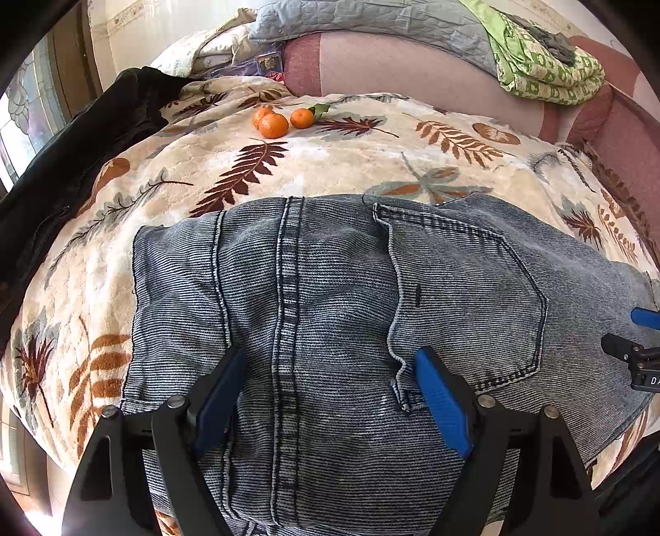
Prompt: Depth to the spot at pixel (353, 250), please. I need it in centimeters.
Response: about 11.2 centimeters

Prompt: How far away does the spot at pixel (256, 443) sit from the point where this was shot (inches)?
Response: about 3.2 inches

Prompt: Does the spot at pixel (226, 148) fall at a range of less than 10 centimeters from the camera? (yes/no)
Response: no

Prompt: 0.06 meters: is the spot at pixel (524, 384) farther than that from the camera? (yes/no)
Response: yes

